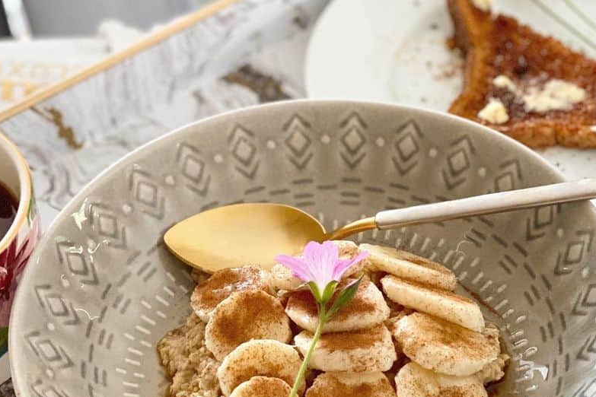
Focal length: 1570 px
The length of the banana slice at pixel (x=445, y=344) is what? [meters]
0.036 m
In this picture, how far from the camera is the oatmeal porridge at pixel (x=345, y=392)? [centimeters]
51.4 cm
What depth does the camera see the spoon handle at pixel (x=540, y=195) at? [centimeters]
55.1 cm
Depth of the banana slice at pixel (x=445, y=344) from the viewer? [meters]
0.520 m
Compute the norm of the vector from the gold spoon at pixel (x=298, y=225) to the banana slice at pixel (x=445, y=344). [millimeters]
94 mm
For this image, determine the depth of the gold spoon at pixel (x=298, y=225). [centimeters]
59.0 cm
